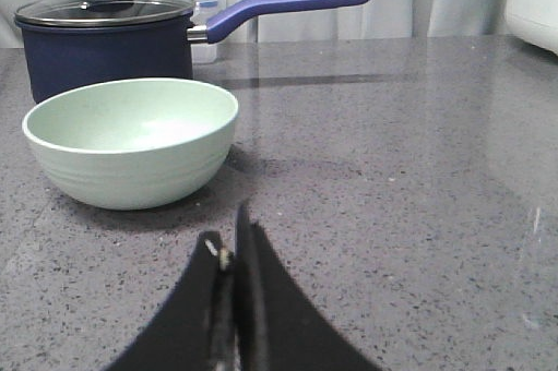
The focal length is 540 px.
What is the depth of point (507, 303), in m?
0.245
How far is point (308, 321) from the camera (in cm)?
7.7
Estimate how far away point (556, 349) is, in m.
0.219
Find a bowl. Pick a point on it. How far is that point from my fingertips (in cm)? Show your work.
Where the fingertips would meet: at (236, 270), depth: about 11.7 cm
Bowl: at (108, 135), depth: about 39.4 cm
Forward = object depth - fingertip depth = 39.4 - 11.7 = 27.7 cm
Right of the fingertips: about -8.6 cm
Down from the fingertips: about -2.2 cm
Total distance = sqrt(forward^2 + right^2 + down^2) = sqrt(27.7^2 + (-8.6)^2 + (-2.2)^2) = 29.1 cm
